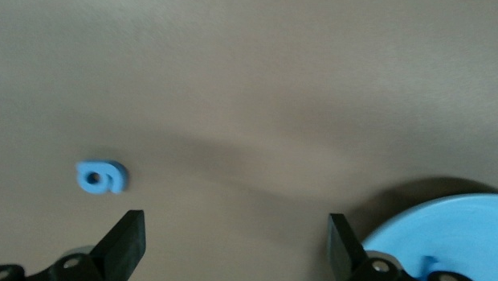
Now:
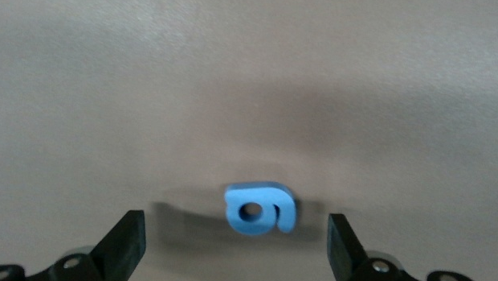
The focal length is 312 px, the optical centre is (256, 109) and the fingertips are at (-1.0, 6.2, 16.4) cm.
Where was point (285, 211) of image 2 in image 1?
[115, 179]
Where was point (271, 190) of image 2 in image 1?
[107, 165]
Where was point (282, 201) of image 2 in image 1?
[112, 172]
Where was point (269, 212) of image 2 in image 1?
[105, 179]
